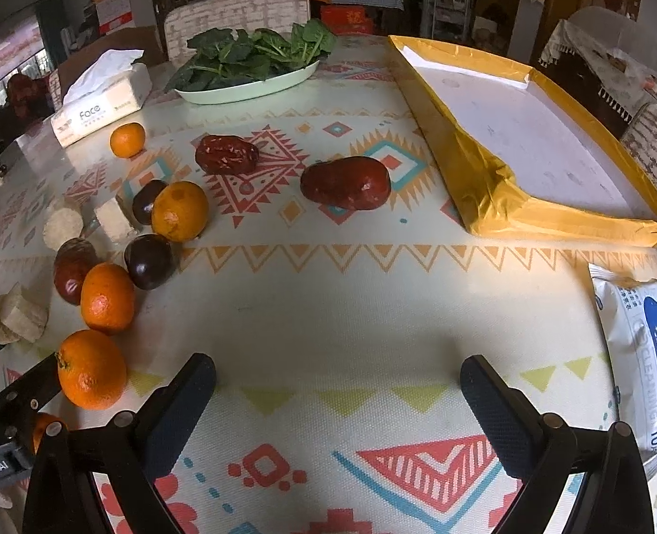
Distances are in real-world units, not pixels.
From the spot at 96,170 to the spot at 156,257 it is nineteen centimetres.
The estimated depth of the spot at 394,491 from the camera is eight centimetres.
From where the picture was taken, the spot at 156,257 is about twelve centimetres away.
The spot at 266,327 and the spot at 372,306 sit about five centimetres from each other.
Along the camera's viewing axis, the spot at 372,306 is thirteen centimetres out.
